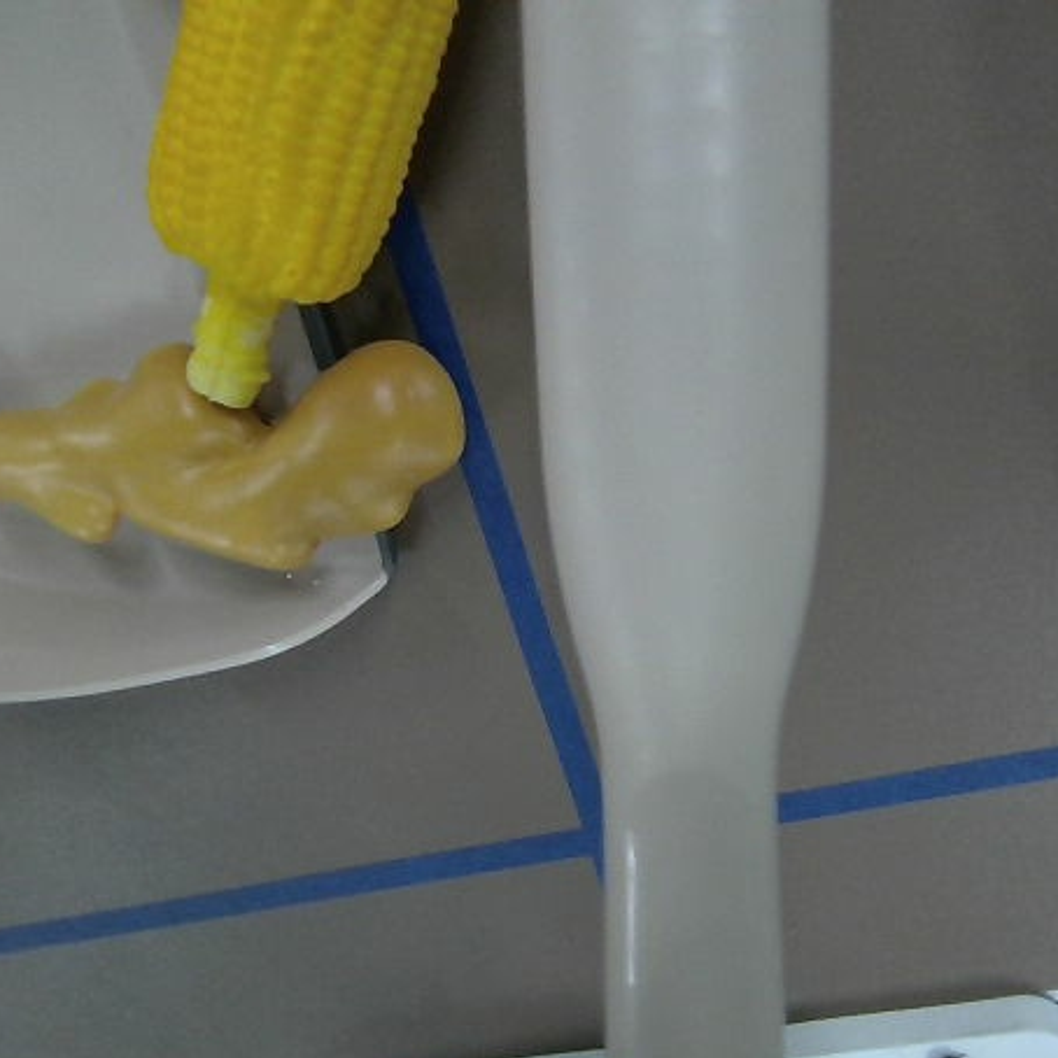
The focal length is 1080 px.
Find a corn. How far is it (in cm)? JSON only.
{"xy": [294, 106], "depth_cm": 21.2}
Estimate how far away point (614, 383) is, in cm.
12.1
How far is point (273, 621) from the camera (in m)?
0.281
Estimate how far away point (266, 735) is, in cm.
32.4
